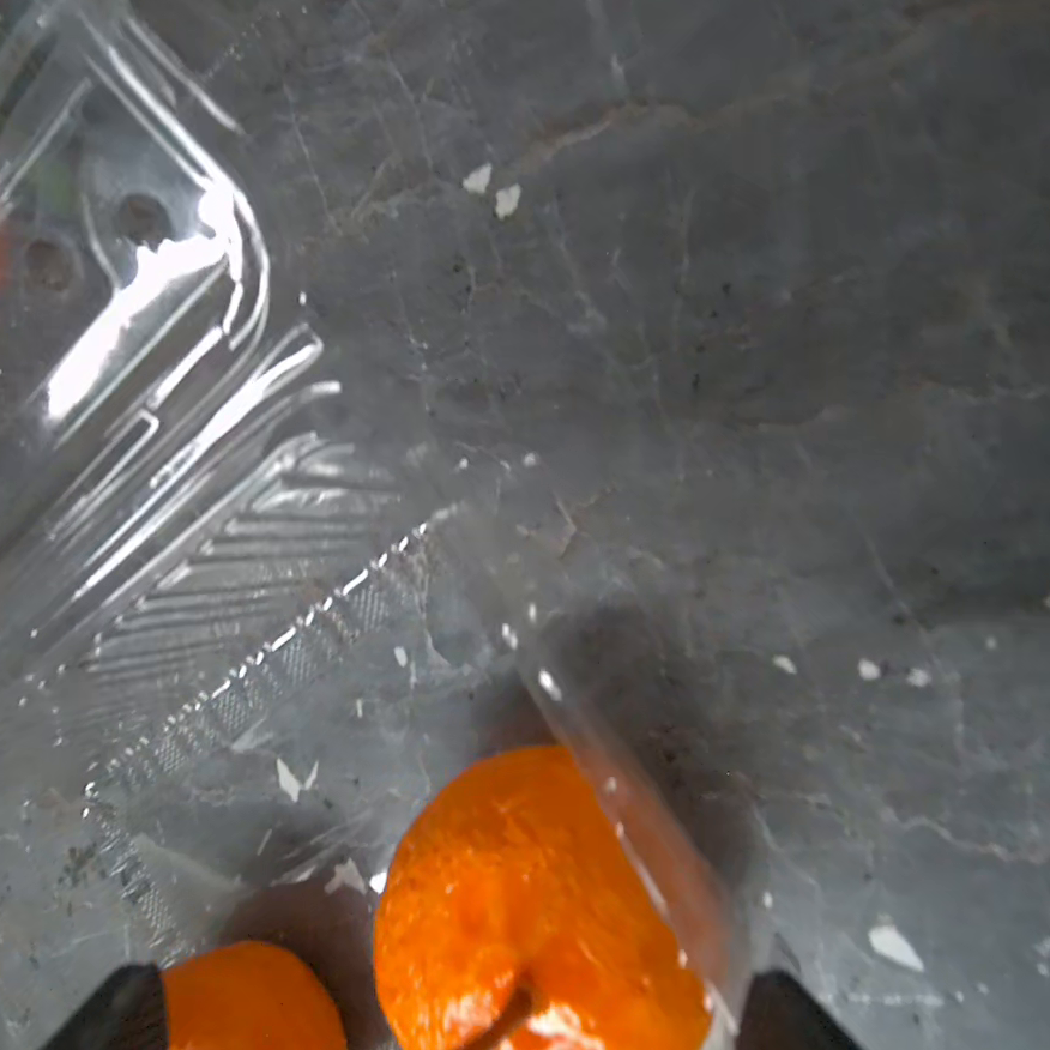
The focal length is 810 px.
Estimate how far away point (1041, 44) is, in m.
0.12
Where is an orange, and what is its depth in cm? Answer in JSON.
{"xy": [514, 909], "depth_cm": 12.8}
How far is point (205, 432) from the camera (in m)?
0.18
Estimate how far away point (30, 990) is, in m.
0.23
